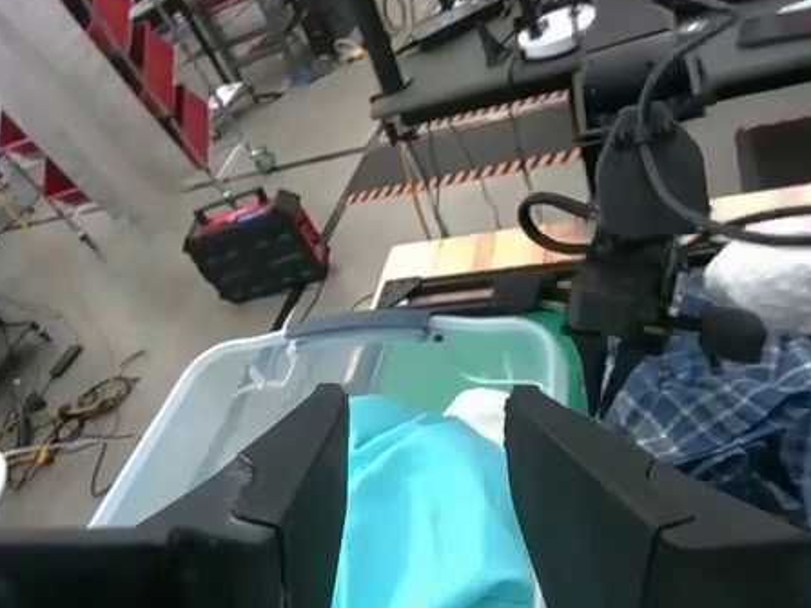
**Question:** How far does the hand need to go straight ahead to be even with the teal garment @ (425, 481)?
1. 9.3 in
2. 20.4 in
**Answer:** 1

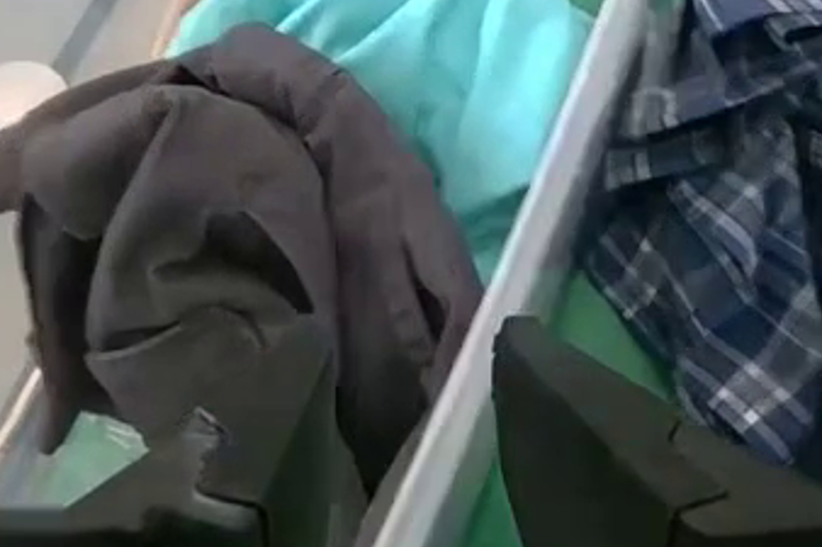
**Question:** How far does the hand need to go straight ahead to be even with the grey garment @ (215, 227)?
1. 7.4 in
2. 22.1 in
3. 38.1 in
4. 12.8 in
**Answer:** 1

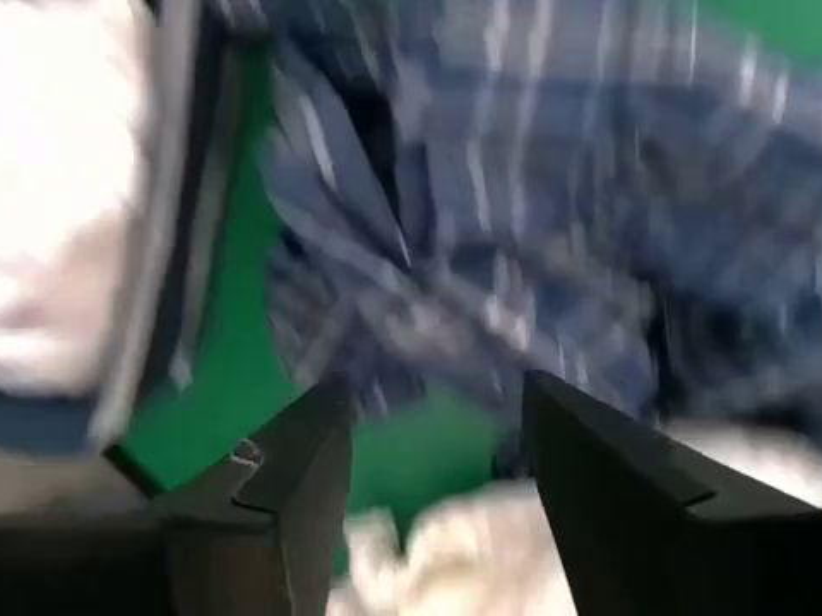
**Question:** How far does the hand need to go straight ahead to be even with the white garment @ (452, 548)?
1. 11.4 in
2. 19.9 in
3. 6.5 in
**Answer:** 3

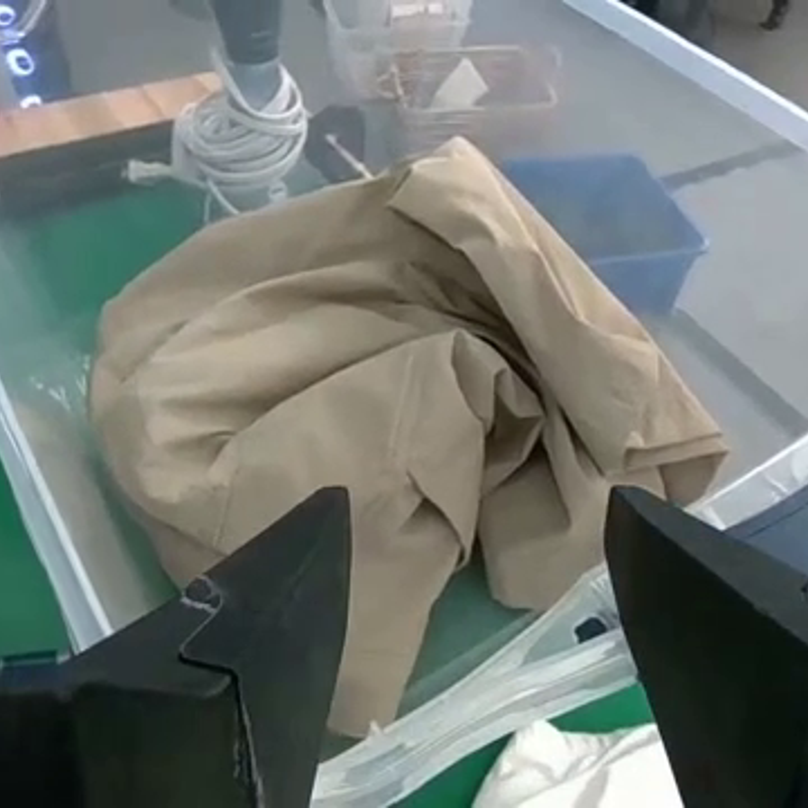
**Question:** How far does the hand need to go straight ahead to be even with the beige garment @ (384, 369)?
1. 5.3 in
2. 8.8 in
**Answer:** 2

